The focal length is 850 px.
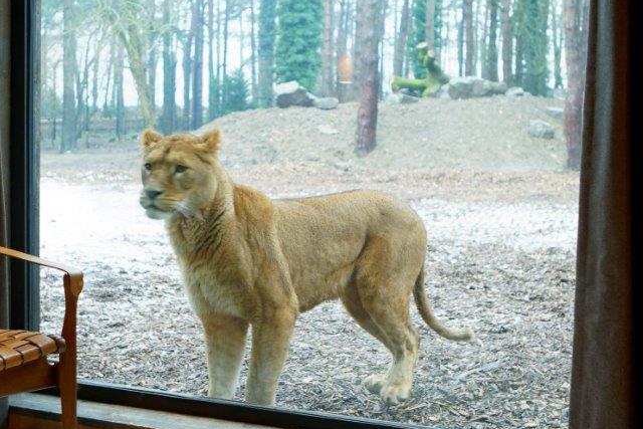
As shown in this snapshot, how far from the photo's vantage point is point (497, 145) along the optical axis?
2704 mm

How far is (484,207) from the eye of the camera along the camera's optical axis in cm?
274

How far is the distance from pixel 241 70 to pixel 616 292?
144cm

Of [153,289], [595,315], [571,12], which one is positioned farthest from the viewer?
[153,289]

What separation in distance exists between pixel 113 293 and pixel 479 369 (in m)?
1.36

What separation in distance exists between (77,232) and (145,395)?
2.20 ft

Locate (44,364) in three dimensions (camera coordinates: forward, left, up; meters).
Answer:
(2.45, 0.81, -0.44)

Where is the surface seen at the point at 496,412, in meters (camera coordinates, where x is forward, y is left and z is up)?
(2.72, -0.54, -0.61)

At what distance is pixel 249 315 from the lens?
3003 millimetres

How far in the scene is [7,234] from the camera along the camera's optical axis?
3112 millimetres

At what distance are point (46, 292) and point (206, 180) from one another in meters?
0.86

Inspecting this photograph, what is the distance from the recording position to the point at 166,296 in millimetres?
3104

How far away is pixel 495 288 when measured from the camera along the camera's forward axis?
2743mm

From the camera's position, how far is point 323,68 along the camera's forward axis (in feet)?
9.34

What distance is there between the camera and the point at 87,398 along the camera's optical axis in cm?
317

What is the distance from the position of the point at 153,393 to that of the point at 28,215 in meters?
0.84

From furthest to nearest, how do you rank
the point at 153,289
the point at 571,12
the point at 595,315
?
the point at 153,289, the point at 571,12, the point at 595,315

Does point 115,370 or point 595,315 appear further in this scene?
point 115,370

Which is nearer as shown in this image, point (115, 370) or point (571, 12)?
point (571, 12)

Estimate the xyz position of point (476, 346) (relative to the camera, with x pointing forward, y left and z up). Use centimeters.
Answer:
(276, -49, -41)

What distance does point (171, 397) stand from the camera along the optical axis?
306cm

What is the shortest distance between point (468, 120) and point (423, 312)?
25.2 inches
